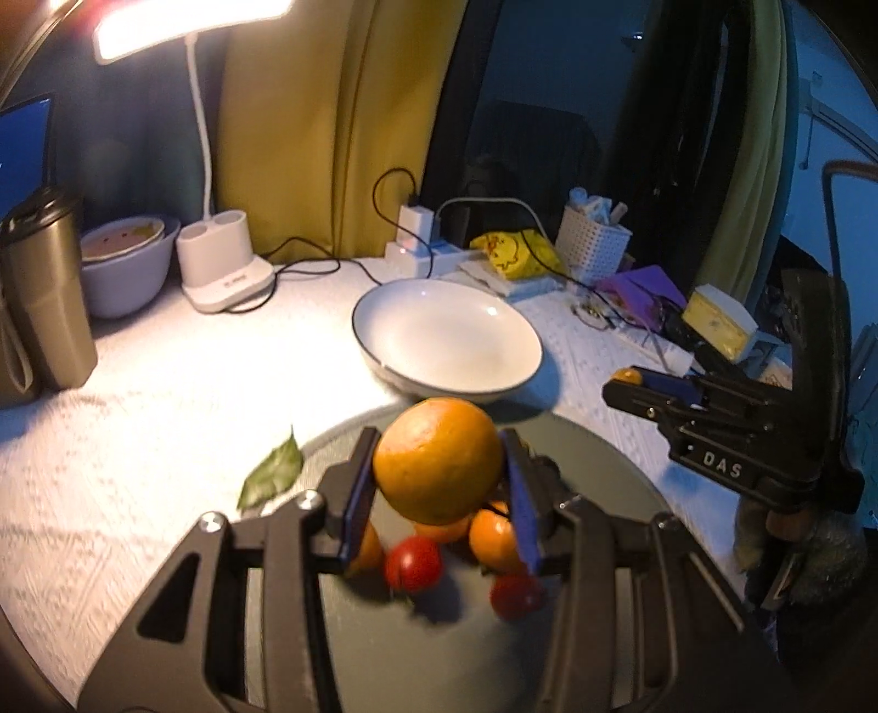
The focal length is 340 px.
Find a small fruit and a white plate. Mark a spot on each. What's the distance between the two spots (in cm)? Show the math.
Small fruit: at (412, 565), depth ≈ 13.6 cm
White plate: at (434, 338), depth ≈ 32.6 cm
Difference in the image plane ≈ 11.5 cm
Depth difference = 32.6 − 13.6 = 19.0 cm
Straight-line distance = √(difference in the image plane² + depth difference²) = √(11.5² + 19.0²) = 22.2 cm
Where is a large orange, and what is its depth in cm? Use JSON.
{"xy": [437, 461], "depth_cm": 8.7}
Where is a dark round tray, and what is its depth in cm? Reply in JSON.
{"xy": [449, 634], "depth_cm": 12.9}
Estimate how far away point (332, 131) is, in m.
0.303
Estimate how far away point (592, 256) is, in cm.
49.3
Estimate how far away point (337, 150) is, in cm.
34.1
